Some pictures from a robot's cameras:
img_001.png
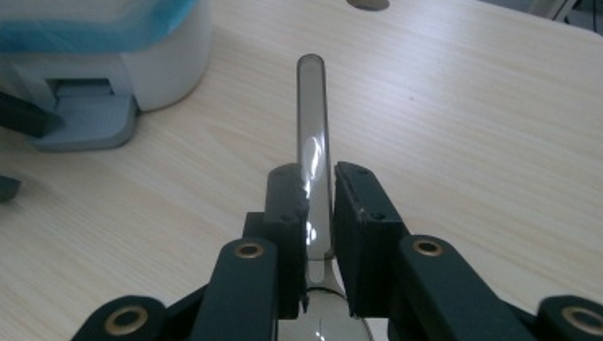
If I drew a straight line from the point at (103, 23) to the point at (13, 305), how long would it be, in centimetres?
15.5
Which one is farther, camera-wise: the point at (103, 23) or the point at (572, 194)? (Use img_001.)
point at (572, 194)
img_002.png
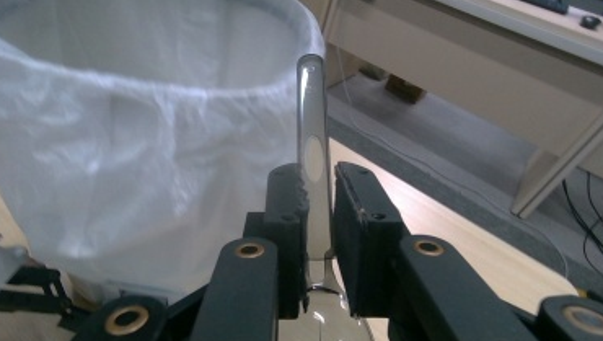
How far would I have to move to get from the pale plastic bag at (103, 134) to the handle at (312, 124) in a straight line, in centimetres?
10.0
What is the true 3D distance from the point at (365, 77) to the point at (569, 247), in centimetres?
136.4
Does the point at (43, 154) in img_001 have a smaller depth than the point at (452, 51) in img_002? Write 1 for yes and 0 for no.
1
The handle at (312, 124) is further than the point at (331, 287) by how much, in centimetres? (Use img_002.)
3.1
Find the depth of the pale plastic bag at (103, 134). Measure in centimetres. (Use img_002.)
15.4
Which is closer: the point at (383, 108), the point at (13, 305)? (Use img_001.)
point at (13, 305)
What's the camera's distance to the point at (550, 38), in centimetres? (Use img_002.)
122.7
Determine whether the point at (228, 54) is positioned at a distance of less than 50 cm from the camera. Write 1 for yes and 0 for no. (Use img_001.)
1
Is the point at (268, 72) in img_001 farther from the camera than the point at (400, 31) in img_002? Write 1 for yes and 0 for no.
0
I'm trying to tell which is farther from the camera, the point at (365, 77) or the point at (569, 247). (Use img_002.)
point at (365, 77)
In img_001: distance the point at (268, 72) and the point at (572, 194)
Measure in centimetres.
24.5
